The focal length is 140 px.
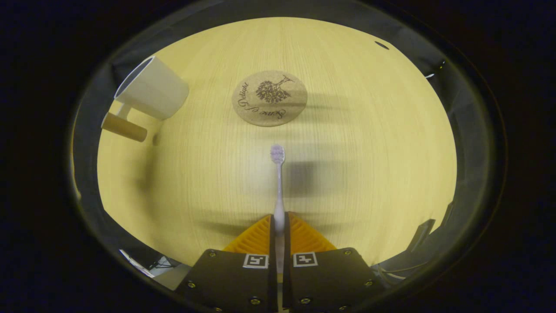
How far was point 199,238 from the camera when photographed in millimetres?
137

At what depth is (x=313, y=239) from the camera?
90mm

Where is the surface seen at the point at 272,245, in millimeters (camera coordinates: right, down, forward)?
(-4, 73, 85)

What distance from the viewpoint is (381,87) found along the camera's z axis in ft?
0.560

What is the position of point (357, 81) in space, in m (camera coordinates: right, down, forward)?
(0.124, -0.139, 0.174)

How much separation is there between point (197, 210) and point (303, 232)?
0.127 meters

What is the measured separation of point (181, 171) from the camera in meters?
0.152

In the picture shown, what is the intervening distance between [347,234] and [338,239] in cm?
1.3

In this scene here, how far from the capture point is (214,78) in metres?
0.176

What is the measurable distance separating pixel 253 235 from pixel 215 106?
0.172 m

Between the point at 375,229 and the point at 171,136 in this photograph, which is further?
the point at 171,136

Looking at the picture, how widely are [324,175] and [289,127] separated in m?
0.070

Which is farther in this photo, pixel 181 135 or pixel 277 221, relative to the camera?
pixel 181 135

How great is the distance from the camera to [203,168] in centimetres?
15.2

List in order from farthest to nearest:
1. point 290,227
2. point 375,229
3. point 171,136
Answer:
1. point 171,136
2. point 375,229
3. point 290,227

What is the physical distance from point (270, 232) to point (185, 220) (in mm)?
123

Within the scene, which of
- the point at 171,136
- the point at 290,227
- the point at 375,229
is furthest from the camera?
the point at 171,136

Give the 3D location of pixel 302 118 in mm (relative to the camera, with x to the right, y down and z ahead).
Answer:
(29, -51, 163)

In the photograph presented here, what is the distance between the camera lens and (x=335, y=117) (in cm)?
16.2

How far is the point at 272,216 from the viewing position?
0.135 m

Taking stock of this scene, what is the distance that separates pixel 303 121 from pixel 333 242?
16.7 cm

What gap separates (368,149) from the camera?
15.3 cm

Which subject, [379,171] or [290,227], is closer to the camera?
[290,227]
